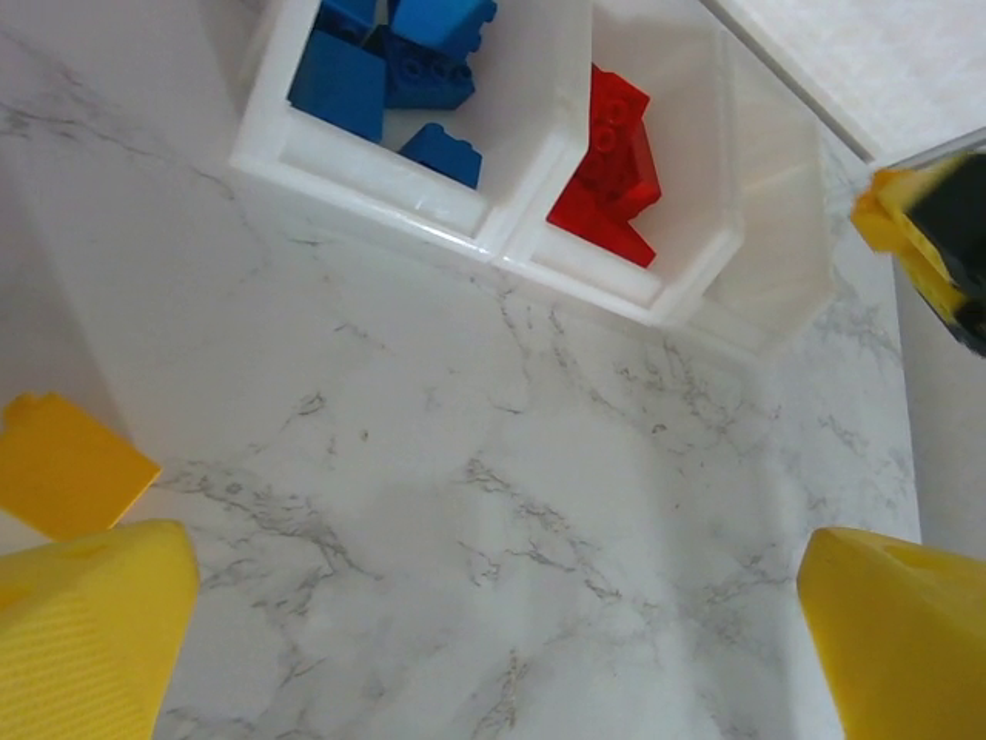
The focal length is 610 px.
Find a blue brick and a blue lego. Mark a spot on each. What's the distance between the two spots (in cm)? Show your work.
Blue brick: at (425, 77), depth ≈ 29.0 cm
Blue lego: at (447, 154), depth ≈ 27.4 cm
Offset across the image ≈ 4.5 cm
Depth offset = 29.0 − 27.4 = 1.6 cm
Distance = √(offset across the image² + depth offset²) = √(4.5² + 1.6²) = 4.8 cm
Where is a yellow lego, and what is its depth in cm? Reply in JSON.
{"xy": [73, 477], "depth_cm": 17.1}
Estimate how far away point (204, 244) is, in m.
0.236
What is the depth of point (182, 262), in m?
0.230
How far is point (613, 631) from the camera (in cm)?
32.9
